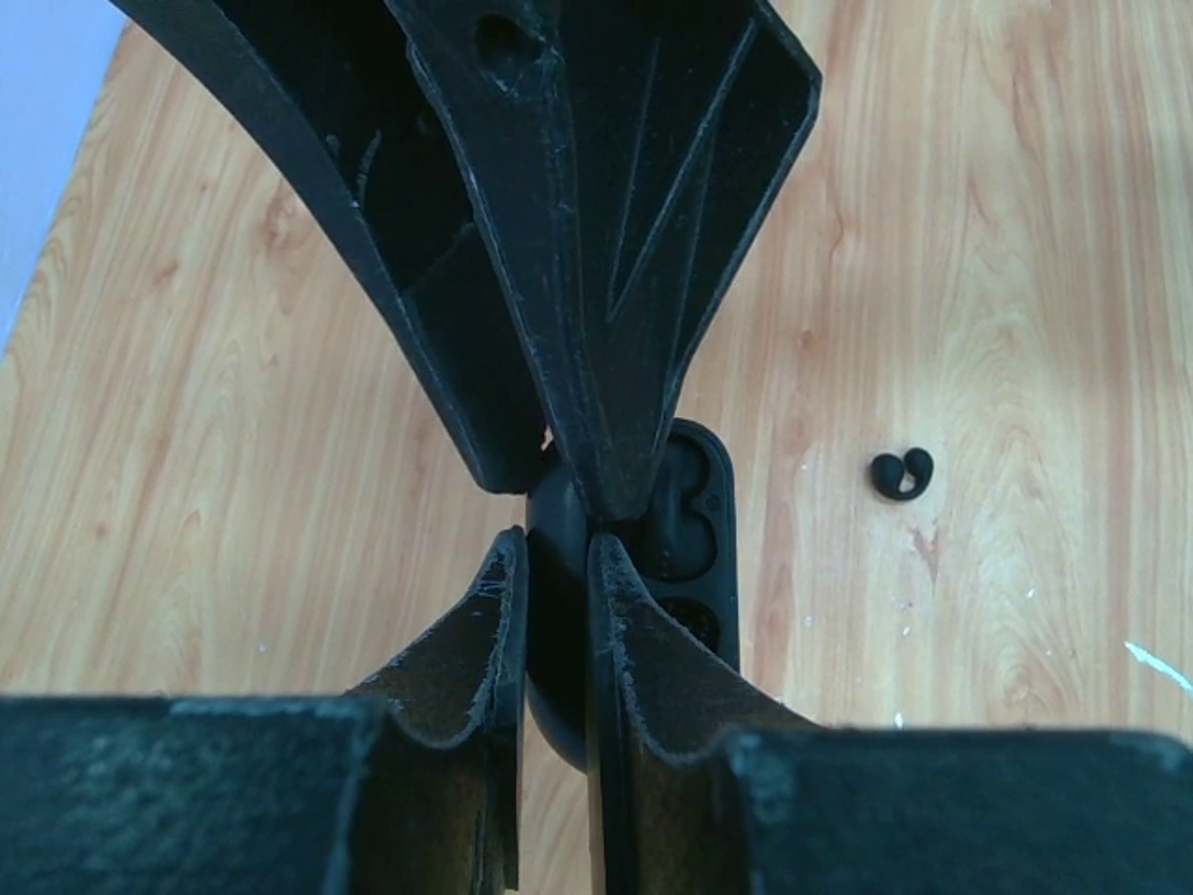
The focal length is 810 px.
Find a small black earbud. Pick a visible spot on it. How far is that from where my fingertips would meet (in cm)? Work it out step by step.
Where the fingertips would meet: pixel (562, 549), depth: about 14.9 cm
Small black earbud: pixel (893, 467), depth: about 35.3 cm
Forward = object depth - fingertip depth = 35.3 - 14.9 = 20.4 cm
Right of the fingertips: about 14.3 cm
Down from the fingertips: about -1.2 cm
Straight-line distance = sqrt(forward^2 + right^2 + down^2) = sqrt(20.4^2 + 14.3^2 + (-1.2)^2) = 24.9 cm
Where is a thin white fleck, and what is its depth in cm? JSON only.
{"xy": [1145, 657], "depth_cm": 32.5}
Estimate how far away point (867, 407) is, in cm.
37.2
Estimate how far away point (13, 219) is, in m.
0.46
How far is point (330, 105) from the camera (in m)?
0.11
